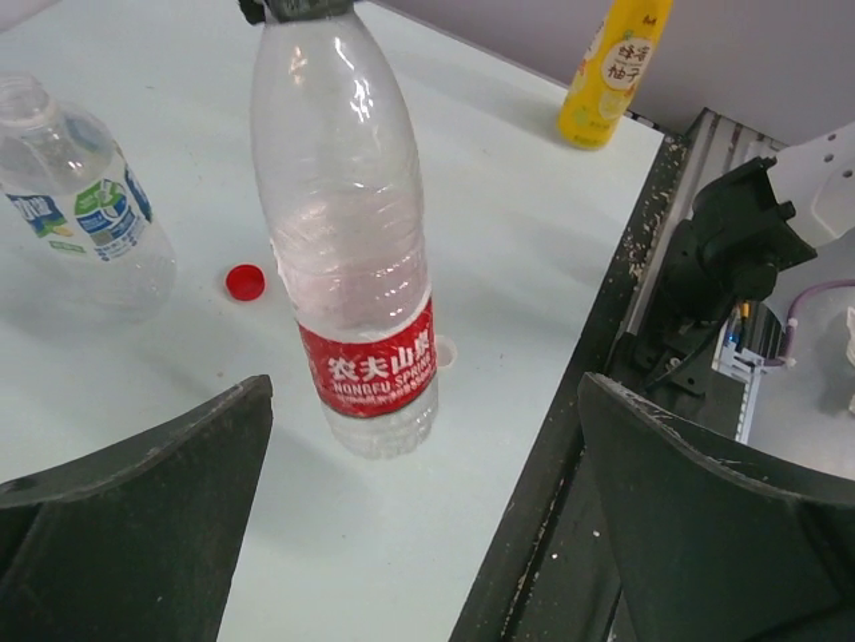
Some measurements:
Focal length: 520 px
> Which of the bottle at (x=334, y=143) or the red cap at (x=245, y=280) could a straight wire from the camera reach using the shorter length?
The bottle
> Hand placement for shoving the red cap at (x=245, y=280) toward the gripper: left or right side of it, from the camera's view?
Left
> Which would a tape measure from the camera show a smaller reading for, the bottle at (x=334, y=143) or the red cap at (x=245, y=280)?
The bottle
